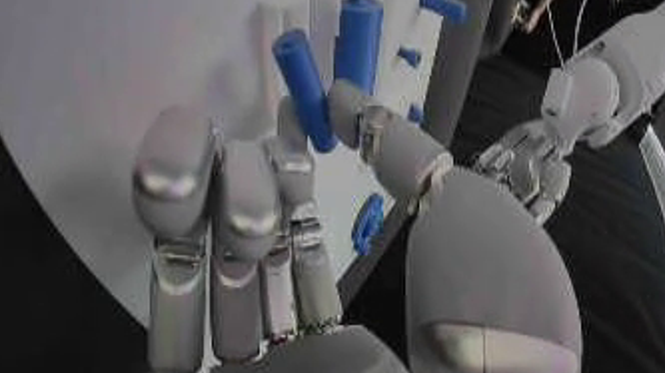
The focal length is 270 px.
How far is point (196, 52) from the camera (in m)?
0.10
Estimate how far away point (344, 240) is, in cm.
33.7
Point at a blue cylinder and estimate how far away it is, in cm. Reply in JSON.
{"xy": [360, 24], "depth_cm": 13.4}
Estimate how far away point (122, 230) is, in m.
0.10
